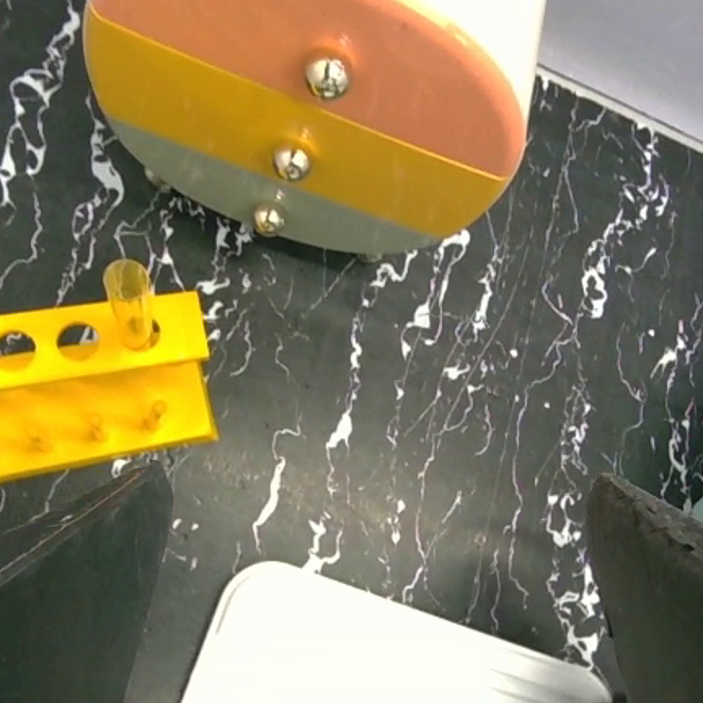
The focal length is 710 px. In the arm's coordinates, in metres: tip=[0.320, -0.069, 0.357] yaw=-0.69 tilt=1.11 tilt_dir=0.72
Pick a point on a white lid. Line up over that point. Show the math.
White lid: pixel (351, 692)
Going straight down, the gripper lands at: (212, 525)
Gap right in the picture ≈ 0.095 m
Gap up in the picture ≈ -0.109 m
Picture right, in the arm's axes = (cos(yaw), sin(yaw)) = (cos(-0.69), sin(-0.69)) = (0.771, -0.637)
Picture up, in the arm's axes = (-sin(yaw), cos(yaw)) = (0.637, 0.771)
Move = gap right · picture right + gap up · picture up = 0.095 · (0.771, -0.637) + (-0.109) · (0.637, 0.771) = (0.004, -0.145) m
Target = tip + move = (0.320, -0.069) + (0.004, -0.145) = (0.324, -0.214) m
Distance to move = √(0.004² + (-0.145)²) = 0.145 m
Already lined up (within 0.02 m)? 0.145 ≥ 0.02, so no
